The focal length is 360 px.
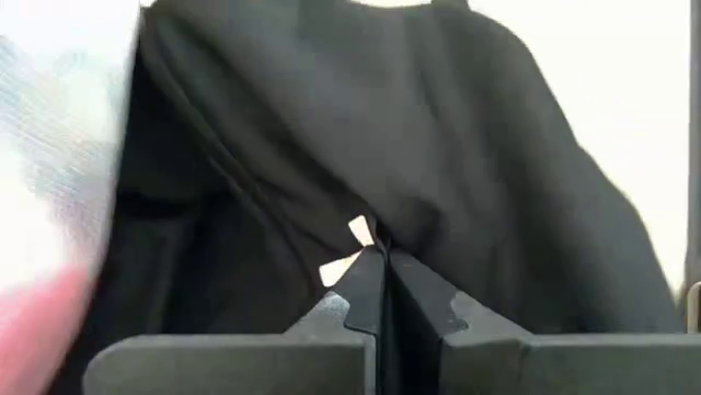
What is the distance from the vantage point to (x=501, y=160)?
0.452ft

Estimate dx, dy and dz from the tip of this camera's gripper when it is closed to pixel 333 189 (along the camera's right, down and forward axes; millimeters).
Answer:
(-18, -23, 25)

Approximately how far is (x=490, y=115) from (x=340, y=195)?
67 mm

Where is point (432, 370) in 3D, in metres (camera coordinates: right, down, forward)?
(0.014, 0.031, 0.064)

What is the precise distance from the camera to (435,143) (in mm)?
139

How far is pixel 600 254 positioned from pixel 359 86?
10.7 centimetres

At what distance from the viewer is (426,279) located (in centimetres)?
8.0

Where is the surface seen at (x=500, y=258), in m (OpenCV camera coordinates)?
(0.056, 0.022, 0.136)

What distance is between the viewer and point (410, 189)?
0.420ft

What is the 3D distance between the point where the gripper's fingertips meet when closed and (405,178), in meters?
0.034

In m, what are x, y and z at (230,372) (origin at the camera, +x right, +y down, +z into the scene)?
(-0.012, 0.017, 0.035)

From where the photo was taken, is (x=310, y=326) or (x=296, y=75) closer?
(x=310, y=326)

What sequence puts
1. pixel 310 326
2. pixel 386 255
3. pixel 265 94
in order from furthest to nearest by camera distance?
pixel 265 94
pixel 386 255
pixel 310 326

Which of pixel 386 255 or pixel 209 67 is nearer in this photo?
pixel 386 255

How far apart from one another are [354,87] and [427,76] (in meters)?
0.032

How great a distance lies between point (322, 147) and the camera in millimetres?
124

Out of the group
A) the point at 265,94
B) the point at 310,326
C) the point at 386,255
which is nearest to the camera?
the point at 310,326

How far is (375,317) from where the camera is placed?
64 mm

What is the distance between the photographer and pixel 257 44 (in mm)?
127

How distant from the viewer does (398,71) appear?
141 mm

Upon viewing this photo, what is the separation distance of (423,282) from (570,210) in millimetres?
82

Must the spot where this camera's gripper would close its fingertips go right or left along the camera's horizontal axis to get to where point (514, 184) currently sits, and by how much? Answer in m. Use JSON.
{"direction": "right", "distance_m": 0.052}

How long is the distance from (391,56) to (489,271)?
92 millimetres

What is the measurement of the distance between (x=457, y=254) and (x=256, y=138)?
8.6 centimetres

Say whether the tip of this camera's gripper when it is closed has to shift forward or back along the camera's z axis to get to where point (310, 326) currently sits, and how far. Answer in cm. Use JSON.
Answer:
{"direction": "back", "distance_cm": 5.0}

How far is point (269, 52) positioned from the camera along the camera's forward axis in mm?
127

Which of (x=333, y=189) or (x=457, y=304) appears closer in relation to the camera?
(x=457, y=304)
